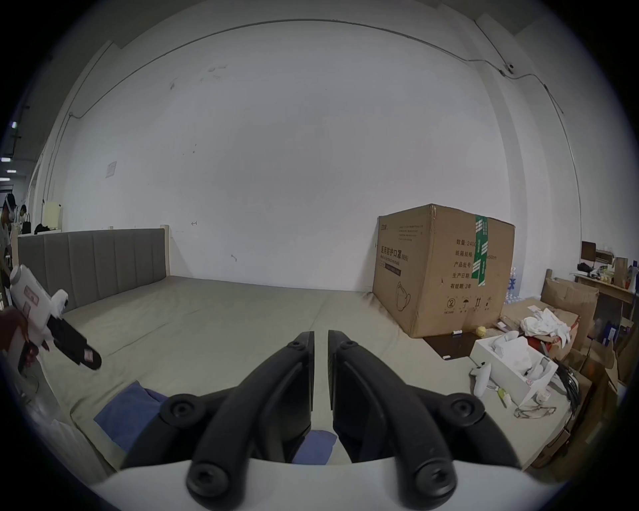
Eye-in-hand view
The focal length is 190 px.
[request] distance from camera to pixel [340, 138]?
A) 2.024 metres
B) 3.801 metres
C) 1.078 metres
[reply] C)
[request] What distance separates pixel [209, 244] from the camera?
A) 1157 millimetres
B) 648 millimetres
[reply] A)
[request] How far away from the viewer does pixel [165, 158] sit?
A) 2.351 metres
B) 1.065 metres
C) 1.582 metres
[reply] B)
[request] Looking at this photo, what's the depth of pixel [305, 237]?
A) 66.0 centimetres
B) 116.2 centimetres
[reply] B)
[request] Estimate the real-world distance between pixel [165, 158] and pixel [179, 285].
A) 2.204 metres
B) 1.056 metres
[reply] B)
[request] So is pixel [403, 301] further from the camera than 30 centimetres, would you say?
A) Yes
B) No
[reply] A)
